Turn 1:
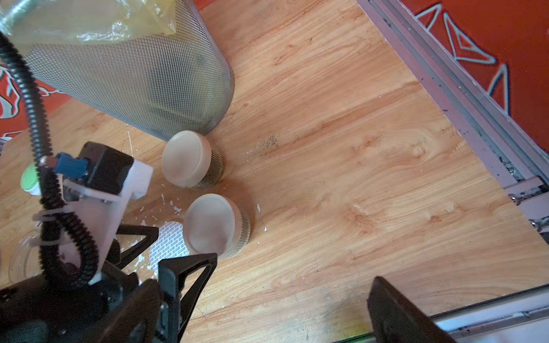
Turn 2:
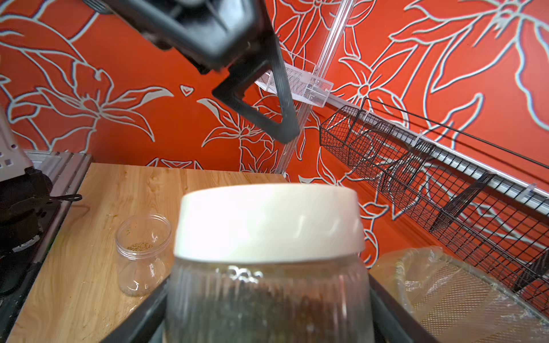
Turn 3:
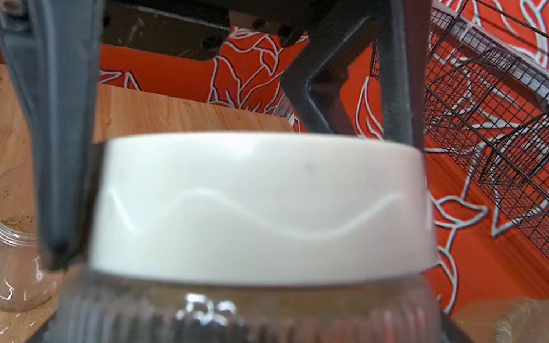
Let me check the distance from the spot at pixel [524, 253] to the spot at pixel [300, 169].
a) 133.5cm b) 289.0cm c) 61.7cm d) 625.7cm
c)
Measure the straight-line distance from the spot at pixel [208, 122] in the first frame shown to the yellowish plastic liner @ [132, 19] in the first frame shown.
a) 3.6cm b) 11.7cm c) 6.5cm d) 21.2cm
d)
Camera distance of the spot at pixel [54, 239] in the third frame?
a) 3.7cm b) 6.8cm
b)
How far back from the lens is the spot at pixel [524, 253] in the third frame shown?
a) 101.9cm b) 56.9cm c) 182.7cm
b)
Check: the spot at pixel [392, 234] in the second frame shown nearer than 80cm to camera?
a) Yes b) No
a)
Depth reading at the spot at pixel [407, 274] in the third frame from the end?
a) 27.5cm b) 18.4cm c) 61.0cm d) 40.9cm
a)
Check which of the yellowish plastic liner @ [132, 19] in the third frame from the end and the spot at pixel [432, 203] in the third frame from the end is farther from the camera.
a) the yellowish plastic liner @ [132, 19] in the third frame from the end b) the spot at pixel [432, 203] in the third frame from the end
b)
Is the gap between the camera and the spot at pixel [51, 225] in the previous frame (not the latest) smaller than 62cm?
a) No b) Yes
b)
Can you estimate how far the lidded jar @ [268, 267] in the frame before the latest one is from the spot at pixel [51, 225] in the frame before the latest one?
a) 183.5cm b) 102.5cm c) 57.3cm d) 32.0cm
c)
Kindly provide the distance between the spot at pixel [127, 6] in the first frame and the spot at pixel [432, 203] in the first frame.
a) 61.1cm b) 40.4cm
b)
